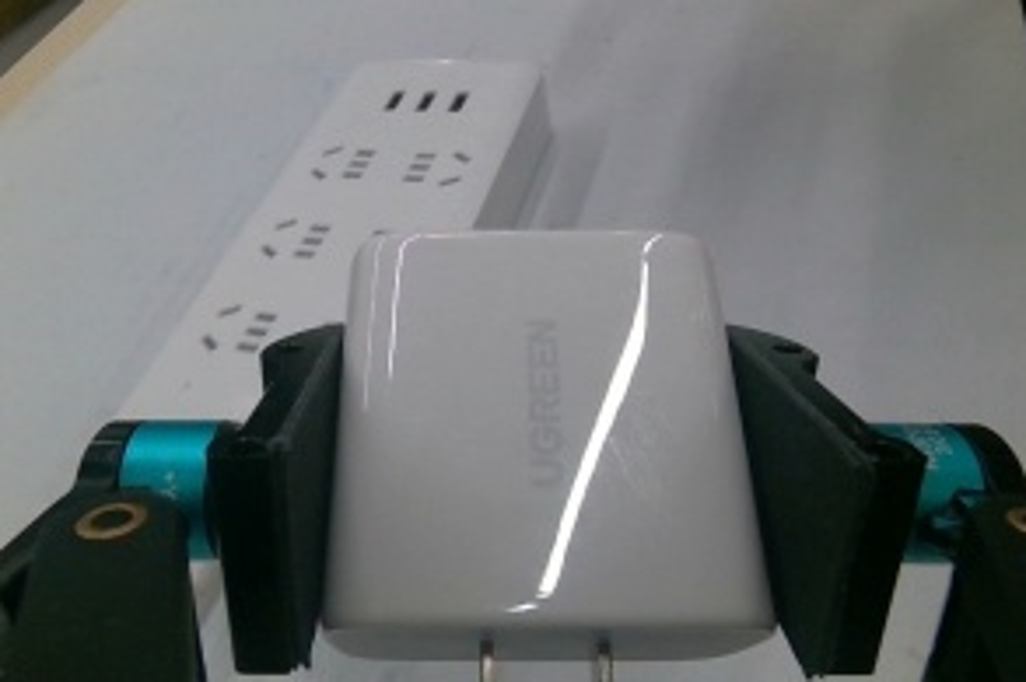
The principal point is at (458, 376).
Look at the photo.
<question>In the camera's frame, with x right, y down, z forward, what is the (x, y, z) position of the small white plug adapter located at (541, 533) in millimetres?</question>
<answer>10, 18, 88</answer>
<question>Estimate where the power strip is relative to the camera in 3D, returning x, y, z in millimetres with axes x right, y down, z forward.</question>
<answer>-15, -82, 283</answer>
